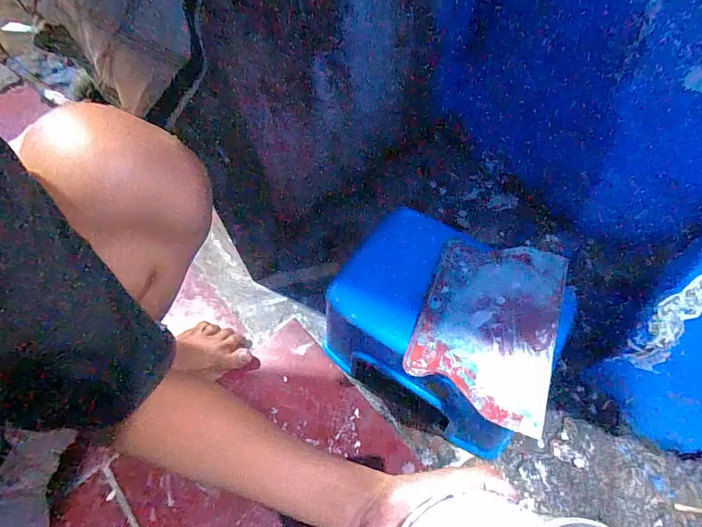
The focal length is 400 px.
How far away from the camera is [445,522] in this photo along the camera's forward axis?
11.54 inches

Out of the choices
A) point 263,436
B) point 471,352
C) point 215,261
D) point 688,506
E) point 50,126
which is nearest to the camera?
point 50,126

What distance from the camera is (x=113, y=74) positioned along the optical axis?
32.3 centimetres

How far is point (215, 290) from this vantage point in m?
0.67

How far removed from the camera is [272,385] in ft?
1.87

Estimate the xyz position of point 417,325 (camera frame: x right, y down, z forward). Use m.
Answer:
(0.074, 0.069, 0.432)

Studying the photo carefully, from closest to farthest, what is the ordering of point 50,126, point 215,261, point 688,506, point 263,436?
1. point 50,126
2. point 263,436
3. point 688,506
4. point 215,261

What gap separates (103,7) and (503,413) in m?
0.45

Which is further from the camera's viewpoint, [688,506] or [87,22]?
[688,506]

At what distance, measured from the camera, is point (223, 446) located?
34.1 cm

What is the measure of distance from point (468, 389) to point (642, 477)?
30.2 cm

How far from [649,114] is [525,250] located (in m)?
0.23

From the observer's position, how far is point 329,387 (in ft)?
1.84

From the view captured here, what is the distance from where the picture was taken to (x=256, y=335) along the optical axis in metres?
0.61

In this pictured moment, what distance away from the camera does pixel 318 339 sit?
60.0cm

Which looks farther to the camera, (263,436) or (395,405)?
(395,405)

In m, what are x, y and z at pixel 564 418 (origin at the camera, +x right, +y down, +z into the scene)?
(0.285, 0.208, 0.505)

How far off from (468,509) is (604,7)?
50.2 cm

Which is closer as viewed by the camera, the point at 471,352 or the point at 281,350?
the point at 471,352

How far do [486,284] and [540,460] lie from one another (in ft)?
0.81

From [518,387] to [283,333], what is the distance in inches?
13.88

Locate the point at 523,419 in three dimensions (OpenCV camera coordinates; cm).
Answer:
(16.6, 15.0, 36.6)

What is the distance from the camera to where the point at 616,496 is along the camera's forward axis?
1.520 feet
